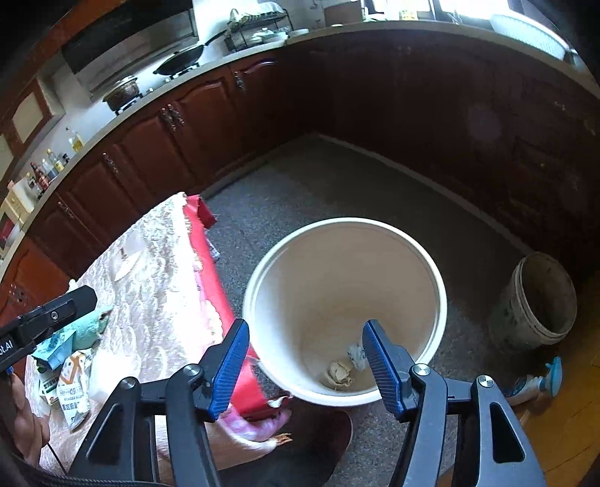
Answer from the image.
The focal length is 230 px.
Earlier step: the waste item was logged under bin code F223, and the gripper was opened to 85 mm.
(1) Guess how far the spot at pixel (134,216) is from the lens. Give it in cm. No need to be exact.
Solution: 111
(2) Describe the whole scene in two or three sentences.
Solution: This is a kitchen with dark reddish-brown cabinets curving around a dark speckled floor, with pans on a stove and bottles along the counter. In the middle is an open round container with a little rubbish at the bottom, next to a table with a pale patterned cover and red edging. Two blue-tipped gripper fingers reach in from the bottom of the view.
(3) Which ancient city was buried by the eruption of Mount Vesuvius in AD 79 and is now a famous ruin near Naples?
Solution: The city was Pompeii.
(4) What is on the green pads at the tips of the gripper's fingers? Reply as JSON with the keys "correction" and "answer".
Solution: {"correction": "The pads at the tips of the gripper's fingers are blue, not green.", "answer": "They have a ridged surface and aren't holding anything."}
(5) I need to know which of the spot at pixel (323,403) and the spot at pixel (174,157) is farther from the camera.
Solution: spot at pixel (174,157)
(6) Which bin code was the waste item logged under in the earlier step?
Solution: Bin code F223.
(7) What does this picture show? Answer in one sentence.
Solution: It shows a gripper with two fingers held above an open, pale round bin on a kitchen floor, beside a covered table and dark wooden cabinets.
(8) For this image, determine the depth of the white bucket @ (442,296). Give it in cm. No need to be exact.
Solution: 26
